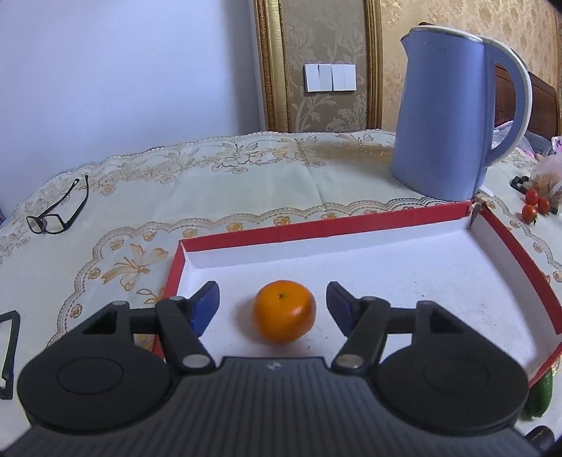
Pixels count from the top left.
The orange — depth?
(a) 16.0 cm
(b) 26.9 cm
(a) 16.0 cm
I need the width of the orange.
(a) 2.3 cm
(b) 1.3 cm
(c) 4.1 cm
(c) 4.1 cm
